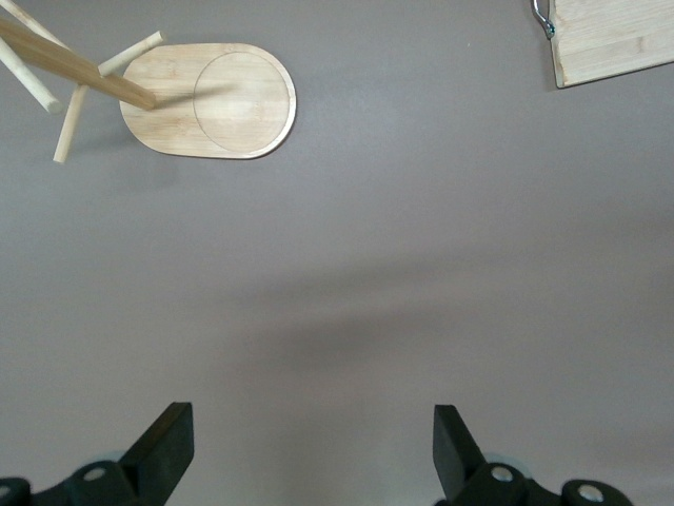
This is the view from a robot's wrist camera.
<question>depth from camera for the point at <383, 357>
Options: 34.2 cm | 57.4 cm | 20.3 cm | 96.5 cm</question>
<answer>57.4 cm</answer>
<question>depth from camera for the point at <437, 252>
Options: 28.1 cm | 14.4 cm | 54.7 cm</question>
<answer>54.7 cm</answer>
<question>depth from camera for the point at <285, 188>
Options: 95.6 cm | 53.1 cm</question>
<answer>53.1 cm</answer>
